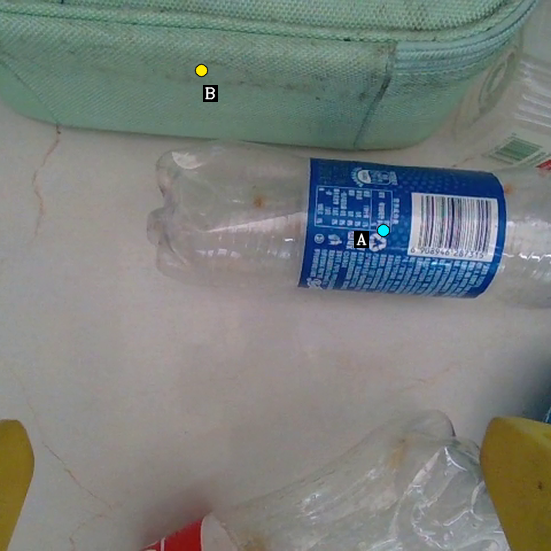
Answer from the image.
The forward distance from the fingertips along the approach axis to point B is 11.7 cm.
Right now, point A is 10.7 cm from the gripper tips.
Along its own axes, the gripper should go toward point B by 2.0 cm left and 6.8 cm up.
